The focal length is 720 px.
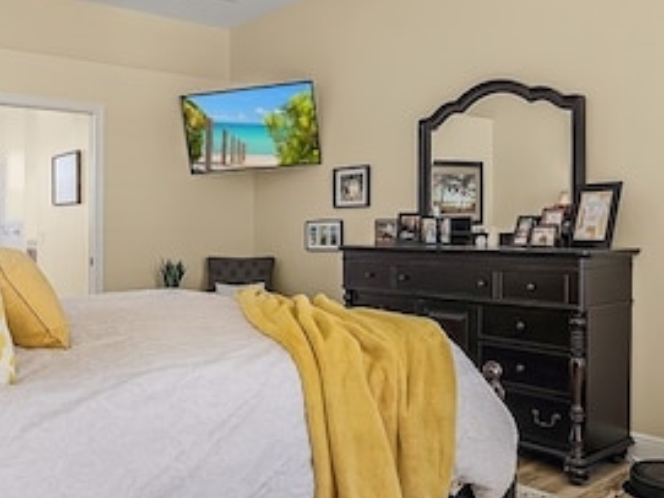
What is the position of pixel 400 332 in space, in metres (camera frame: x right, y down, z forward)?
(0.20, 0.24, 2.07)

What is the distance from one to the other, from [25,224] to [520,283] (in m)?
5.62

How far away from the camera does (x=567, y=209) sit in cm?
381

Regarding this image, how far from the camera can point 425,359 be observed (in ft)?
6.64

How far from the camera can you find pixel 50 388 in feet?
4.85

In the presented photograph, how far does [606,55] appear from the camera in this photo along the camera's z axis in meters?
3.73

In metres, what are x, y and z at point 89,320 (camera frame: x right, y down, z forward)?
(-0.80, 0.23, 2.37)

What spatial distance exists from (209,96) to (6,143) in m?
3.28

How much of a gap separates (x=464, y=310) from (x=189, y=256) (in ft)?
9.44

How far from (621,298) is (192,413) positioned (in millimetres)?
2659

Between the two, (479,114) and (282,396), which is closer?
(282,396)

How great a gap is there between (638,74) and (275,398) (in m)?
2.79

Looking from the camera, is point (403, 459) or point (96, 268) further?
point (96, 268)

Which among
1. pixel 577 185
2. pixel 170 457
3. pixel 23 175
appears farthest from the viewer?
pixel 23 175

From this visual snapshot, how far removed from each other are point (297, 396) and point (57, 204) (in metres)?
5.47

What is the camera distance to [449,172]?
4.48m

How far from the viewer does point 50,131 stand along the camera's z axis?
687cm

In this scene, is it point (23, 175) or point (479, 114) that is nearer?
point (479, 114)

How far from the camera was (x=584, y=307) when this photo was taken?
3.33 meters

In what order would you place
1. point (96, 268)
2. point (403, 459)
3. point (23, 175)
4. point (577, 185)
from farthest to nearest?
1. point (23, 175)
2. point (96, 268)
3. point (577, 185)
4. point (403, 459)

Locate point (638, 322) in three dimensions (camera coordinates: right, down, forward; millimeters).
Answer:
(1533, 367, 3651)

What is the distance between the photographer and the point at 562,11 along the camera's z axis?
3908 mm

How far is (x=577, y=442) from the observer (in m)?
3.34
